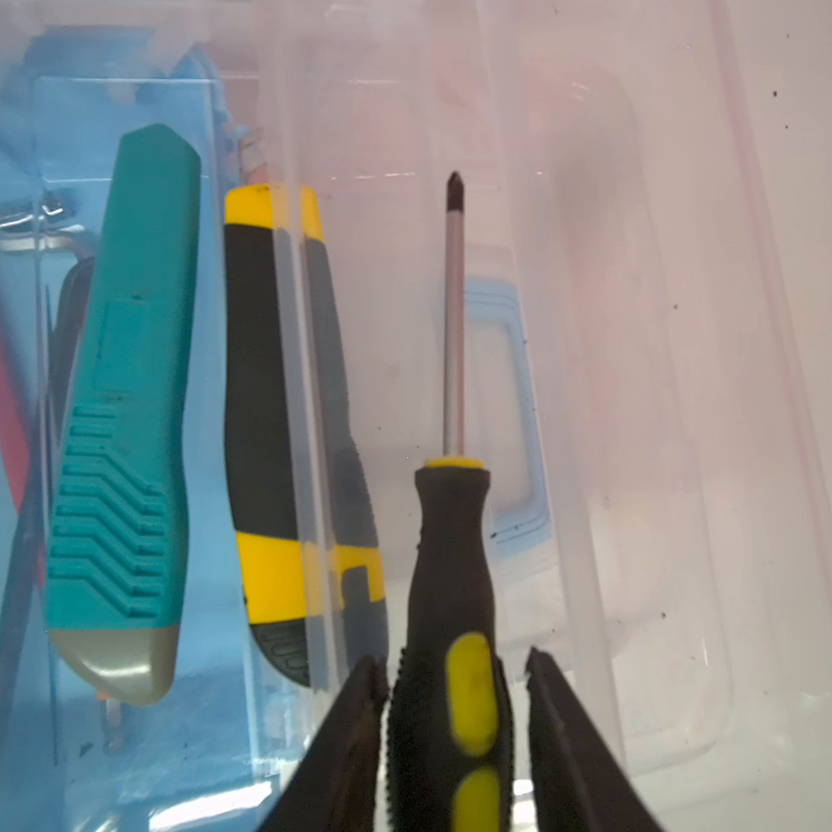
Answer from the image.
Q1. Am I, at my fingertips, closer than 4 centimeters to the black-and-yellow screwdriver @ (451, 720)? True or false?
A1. true

